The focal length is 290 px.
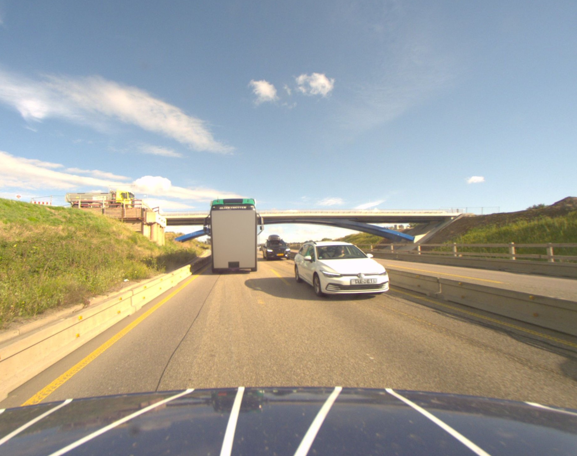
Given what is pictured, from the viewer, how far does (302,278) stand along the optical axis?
30.8 ft

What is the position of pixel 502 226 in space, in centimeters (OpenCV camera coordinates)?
(3743, -6, 5890)

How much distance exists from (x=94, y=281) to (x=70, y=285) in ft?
8.70

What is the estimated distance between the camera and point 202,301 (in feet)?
25.8

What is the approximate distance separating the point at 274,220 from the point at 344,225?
64.4ft

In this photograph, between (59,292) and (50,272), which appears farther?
(50,272)

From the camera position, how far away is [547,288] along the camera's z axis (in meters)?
9.97

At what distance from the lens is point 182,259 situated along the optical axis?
765 inches

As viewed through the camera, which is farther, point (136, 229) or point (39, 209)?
point (136, 229)

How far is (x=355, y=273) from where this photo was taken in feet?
27.1

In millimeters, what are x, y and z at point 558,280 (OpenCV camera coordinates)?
(9666, 1984, 12261)

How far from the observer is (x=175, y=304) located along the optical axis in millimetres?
7347

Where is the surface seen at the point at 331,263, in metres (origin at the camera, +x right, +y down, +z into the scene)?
(1.18, 1.08, 8.93)

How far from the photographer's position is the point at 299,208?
67.4 metres

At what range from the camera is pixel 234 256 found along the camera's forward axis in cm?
1326

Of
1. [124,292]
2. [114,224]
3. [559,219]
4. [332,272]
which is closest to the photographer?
[332,272]

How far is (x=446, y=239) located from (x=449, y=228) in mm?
6704

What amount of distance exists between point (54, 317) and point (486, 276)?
15.0 meters

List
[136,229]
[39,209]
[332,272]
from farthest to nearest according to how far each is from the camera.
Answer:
[136,229] → [39,209] → [332,272]

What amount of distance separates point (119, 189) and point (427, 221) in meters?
74.6

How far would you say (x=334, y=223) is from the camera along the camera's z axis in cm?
7679

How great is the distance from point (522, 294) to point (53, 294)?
40.4 ft

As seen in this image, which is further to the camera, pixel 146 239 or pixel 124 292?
pixel 146 239
